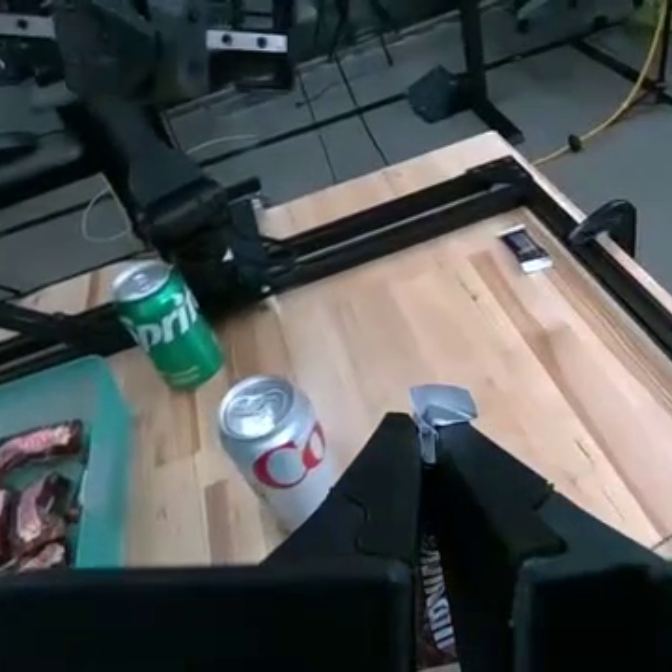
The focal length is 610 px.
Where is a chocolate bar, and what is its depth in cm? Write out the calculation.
Location: (42, 506)
Edges: (14, 510), (66, 518)
Apparent size = sqrt((66 - 14)^2 + (518 - 510)^2) = 53 px
Physical size ≈ 4.5 cm
Distance = focal length * physical size / apparent size = 610 * 4.5 / 53 = 51.8 cm
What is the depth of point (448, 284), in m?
0.633
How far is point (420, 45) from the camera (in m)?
3.346
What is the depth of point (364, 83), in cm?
315.6
